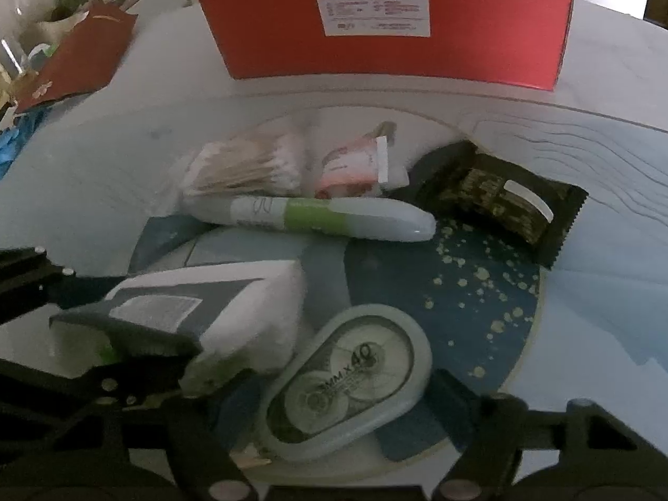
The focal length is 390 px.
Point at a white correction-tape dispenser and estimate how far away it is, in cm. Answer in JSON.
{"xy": [365, 369], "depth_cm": 14.1}
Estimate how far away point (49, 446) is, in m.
0.061
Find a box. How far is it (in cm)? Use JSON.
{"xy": [438, 13], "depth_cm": 21.7}
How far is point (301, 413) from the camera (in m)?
0.138
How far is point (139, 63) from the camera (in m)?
0.401
